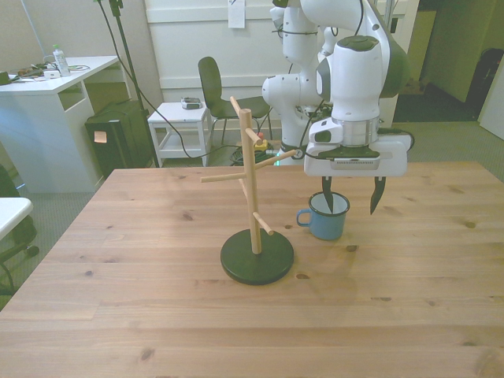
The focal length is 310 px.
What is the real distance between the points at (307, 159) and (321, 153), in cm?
3.0
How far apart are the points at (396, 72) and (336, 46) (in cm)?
14.1
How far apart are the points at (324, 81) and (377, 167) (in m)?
0.196
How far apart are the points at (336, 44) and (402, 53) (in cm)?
14.6
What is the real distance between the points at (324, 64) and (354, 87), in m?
0.108
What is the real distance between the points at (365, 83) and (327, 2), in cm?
27.4
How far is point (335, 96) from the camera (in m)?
0.548
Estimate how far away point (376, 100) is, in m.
0.534
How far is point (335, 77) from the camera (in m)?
0.530
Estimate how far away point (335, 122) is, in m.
0.569
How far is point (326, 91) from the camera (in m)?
0.584
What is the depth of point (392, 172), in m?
0.596
